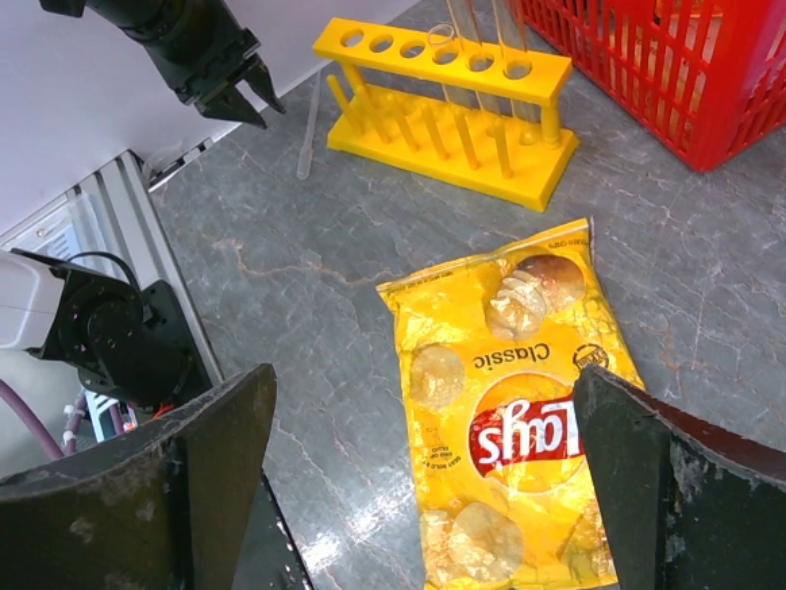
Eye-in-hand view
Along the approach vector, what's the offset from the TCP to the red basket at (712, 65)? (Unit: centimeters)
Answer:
23.0 cm
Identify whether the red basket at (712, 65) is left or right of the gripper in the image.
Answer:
right
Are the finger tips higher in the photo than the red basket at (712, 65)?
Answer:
no
